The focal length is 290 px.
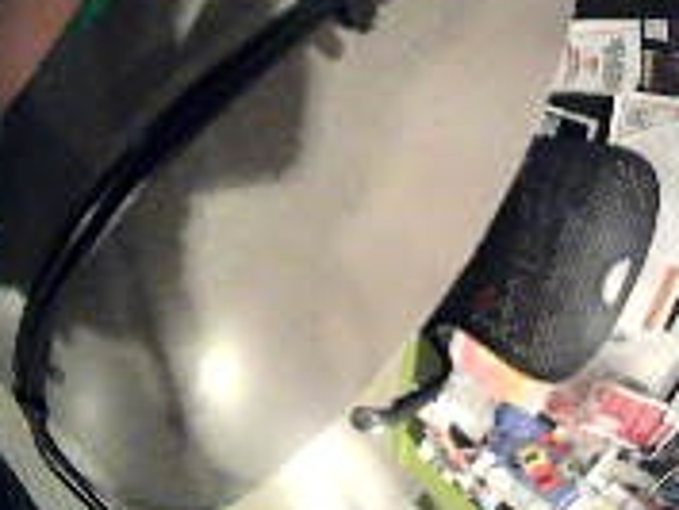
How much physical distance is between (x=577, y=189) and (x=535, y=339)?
8.81 inches

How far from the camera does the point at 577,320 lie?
0.32m

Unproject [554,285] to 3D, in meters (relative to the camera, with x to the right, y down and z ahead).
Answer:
(0.298, 0.049, 0.343)

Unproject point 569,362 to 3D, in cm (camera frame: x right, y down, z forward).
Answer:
(33.2, 16.6, 33.5)

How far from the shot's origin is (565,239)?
1.082 feet

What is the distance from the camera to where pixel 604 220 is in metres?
0.29

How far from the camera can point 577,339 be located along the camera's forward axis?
322 millimetres

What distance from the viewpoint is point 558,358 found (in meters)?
0.34

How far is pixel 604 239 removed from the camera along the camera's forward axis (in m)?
0.29

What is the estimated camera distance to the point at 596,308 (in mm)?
301

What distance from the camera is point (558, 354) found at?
34.4cm

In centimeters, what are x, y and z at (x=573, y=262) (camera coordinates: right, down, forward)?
(31.6, 1.7, 32.2)

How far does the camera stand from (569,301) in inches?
12.87

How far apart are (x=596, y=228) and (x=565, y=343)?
16.7cm
